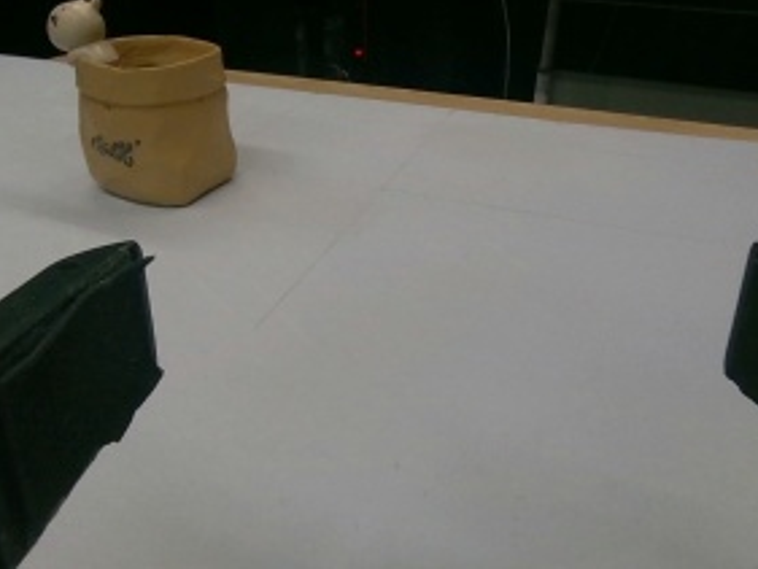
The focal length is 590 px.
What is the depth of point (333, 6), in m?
2.010
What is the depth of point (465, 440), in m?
0.190
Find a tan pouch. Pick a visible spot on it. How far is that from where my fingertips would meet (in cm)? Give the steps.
Where the fingertips would meet: pixel (435, 290), depth ≈ 11.2 cm
Tan pouch: pixel (155, 120), depth ≈ 29.6 cm
Ahead = object depth - fingertip depth = 29.6 - 11.2 = 18.4 cm
Right of the fingertips ≈ -12.7 cm
Down from the fingertips ≈ -7.3 cm
Distance = √(ahead² + right² + down²) = √(18.4² + (-12.7)² + (-7.3)²) = 23.5 cm
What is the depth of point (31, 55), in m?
1.359
